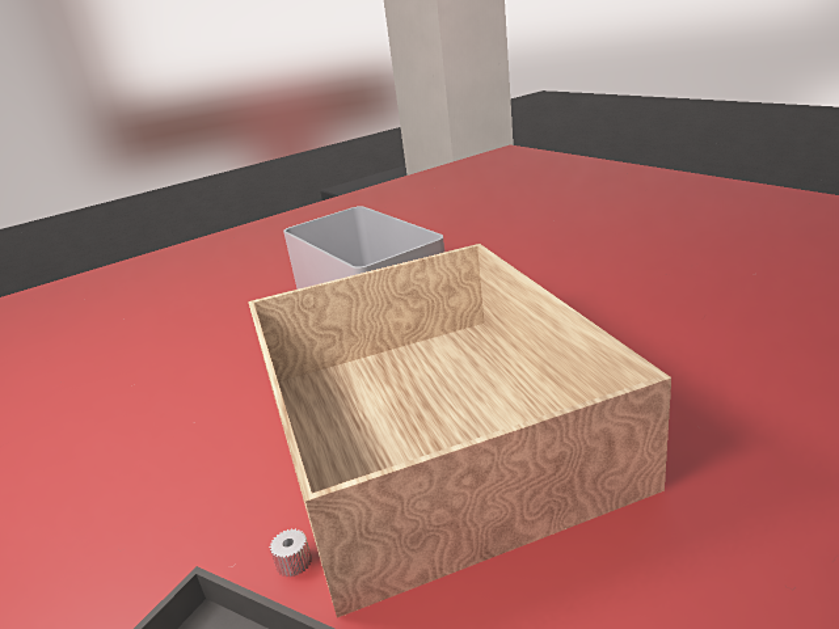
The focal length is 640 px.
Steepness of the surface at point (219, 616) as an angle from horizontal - 0°
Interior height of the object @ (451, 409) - 83 millimetres
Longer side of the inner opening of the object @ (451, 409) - 263 millimetres
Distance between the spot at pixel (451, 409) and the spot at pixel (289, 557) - 183 millimetres
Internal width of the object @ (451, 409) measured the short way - 212 millimetres
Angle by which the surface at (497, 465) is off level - 90°
